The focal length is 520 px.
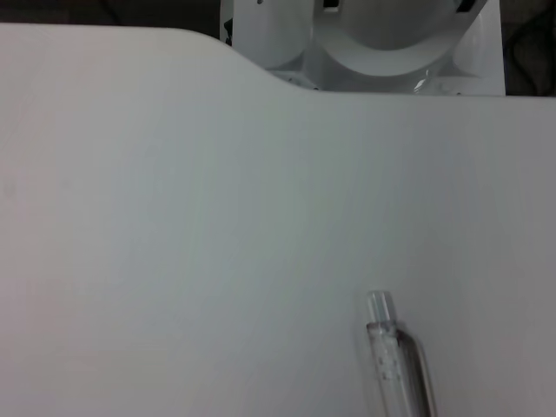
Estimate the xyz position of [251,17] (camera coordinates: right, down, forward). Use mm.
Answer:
(-46, -274, 756)

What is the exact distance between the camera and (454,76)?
0.747m

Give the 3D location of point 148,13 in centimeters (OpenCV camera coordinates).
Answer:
(-26.7, -38.9, 105.2)

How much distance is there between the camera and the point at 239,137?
0.208 m

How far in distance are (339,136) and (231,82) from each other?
0.159 ft

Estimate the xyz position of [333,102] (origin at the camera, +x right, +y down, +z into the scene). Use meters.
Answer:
(0.020, -0.043, 0.212)

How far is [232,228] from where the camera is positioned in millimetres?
200

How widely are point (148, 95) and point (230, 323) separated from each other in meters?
0.095

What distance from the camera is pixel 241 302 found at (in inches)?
7.66

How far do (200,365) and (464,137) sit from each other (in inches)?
5.27

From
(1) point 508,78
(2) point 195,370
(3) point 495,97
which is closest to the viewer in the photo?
(2) point 195,370

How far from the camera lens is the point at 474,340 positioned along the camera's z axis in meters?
0.194

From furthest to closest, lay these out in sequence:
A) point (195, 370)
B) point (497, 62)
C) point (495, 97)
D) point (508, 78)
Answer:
point (508, 78)
point (497, 62)
point (495, 97)
point (195, 370)

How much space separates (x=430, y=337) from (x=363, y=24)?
1.607ft

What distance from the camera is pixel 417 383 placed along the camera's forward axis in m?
0.183

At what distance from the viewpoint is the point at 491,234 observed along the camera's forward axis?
20.3 centimetres

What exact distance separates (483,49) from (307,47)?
10.30 inches

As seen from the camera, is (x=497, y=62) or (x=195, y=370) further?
(x=497, y=62)

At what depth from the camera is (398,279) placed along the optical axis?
7.79 inches

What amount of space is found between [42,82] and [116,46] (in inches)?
1.28

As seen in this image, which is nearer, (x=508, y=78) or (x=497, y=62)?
(x=497, y=62)

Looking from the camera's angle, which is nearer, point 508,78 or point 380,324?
point 380,324

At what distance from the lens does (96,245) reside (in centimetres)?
19.7
